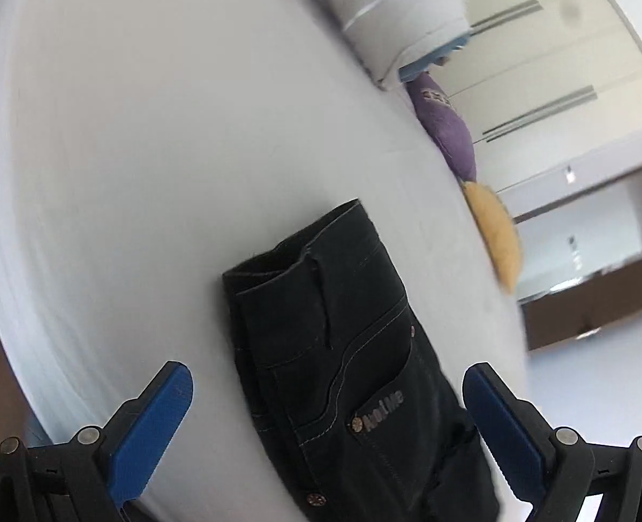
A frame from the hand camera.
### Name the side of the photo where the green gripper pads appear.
The gripper pads are blue, not green, and they appear on both the left and right sides.

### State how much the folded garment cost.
Can't tell from the photo.

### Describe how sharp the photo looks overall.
Somewhat soft and slightly blurry.

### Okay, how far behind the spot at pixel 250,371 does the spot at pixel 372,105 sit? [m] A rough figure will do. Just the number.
0.36

